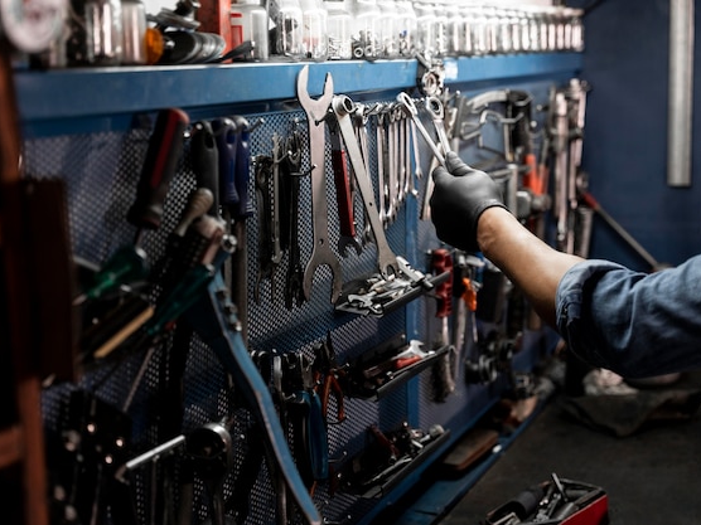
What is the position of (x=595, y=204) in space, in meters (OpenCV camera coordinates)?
(1.10, -0.26, 4.52)

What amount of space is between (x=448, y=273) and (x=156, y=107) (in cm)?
128

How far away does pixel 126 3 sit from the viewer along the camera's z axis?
169 cm

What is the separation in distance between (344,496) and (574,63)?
2520mm

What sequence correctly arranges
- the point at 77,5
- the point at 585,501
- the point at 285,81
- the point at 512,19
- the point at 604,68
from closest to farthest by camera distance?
the point at 77,5 → the point at 285,81 → the point at 585,501 → the point at 512,19 → the point at 604,68

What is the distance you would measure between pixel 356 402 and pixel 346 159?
2.09ft

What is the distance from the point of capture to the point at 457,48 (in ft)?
10.1

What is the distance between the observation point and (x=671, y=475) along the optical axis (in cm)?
311

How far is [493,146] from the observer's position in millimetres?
3456

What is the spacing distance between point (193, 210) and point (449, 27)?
5.09 ft

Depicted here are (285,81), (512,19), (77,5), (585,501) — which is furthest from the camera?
(512,19)

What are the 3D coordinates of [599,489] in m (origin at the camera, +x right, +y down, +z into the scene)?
(0.67, 0.61, 2.71)

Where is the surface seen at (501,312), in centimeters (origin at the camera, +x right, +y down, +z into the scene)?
(51, 17, 341)

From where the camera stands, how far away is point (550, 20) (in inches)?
158

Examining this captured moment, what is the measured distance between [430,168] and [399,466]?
861 millimetres

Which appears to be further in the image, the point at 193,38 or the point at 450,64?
the point at 450,64

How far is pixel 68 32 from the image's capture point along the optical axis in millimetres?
1568

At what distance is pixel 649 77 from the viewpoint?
4389 mm

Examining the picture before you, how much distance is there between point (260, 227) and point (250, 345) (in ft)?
0.82

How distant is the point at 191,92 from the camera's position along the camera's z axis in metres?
1.80

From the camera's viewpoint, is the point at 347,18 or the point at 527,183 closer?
the point at 347,18

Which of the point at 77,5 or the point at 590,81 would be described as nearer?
the point at 77,5

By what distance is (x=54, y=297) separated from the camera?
1.26 m
